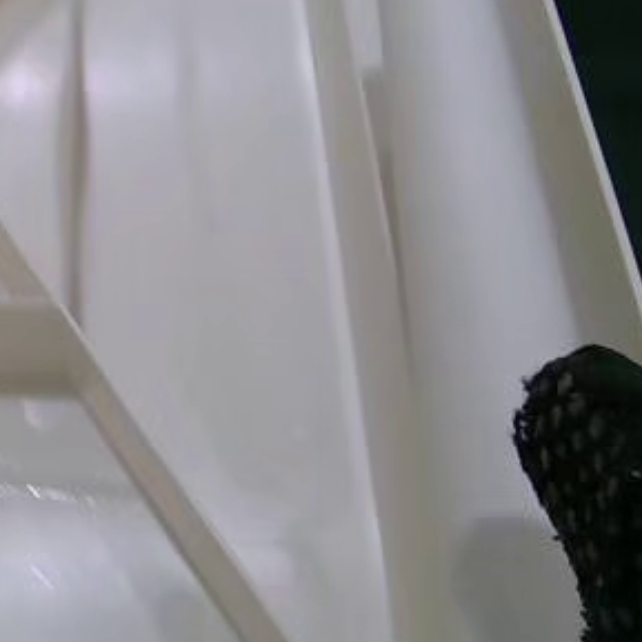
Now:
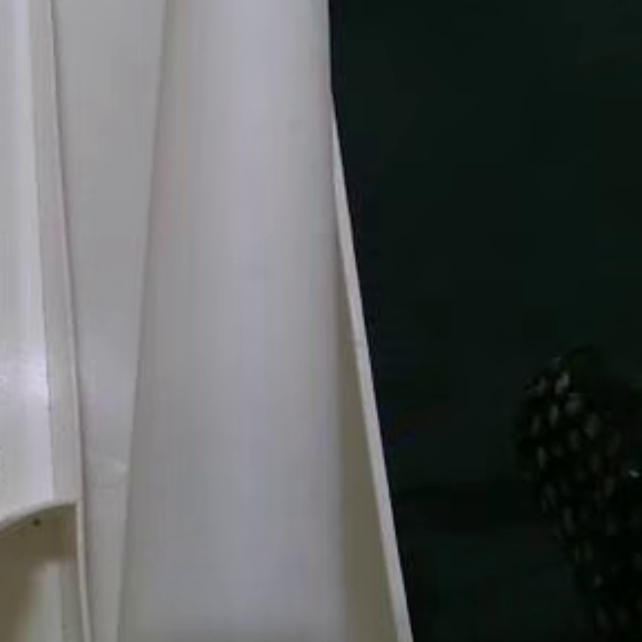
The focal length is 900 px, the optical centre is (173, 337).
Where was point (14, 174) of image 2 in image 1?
[339, 390]
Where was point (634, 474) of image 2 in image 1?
on the gripper
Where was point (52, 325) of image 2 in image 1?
[388, 526]
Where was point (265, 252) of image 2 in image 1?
out of view
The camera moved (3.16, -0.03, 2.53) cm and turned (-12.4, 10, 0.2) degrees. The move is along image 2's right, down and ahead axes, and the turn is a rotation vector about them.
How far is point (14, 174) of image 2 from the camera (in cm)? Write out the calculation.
Match in image 1: (339, 390)
Lens distortion: small
With the camera's turn undone = (339, 390) rotated by (12.4, -10, -0.2) degrees = (180, 194)
Shift in x = 180 - 14 = 166 px
Pixels from centre = 180 - 173 = 7 px
Depth = (focal length * move right - pixels from centre * move ahead) / shift = (900 * 3.16 - 7 * 2.53) / 166 = (2844 - 17.71) / 166 = 2826.29 / 166 = 17.0 cm
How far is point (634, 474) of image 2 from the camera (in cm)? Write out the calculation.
Match in image 1: it moves with the camera, so can't triangulate
Estimated depth ≈ 7.8 cm
